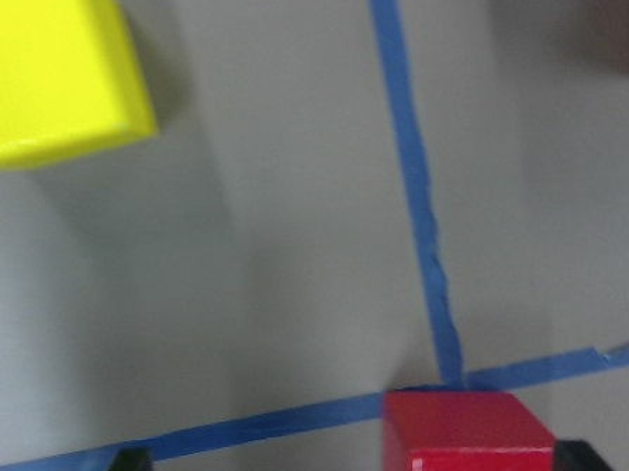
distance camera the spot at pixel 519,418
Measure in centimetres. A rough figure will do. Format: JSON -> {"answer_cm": 22}
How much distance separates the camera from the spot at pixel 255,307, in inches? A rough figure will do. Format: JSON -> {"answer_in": 9}
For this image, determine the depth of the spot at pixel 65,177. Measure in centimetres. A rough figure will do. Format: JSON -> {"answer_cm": 22}
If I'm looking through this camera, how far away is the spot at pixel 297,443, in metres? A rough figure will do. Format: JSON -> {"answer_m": 0.24}
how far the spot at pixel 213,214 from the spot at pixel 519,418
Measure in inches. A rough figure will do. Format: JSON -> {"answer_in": 5}
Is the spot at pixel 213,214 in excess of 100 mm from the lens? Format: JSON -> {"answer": true}
